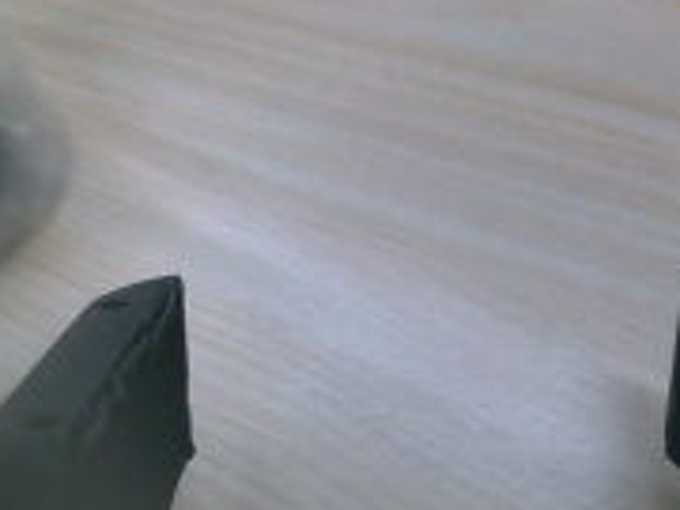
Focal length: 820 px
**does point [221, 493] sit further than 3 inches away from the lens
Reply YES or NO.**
YES

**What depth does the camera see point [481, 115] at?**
Approximately 5.9 inches

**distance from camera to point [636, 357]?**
Approximately 4.9 inches

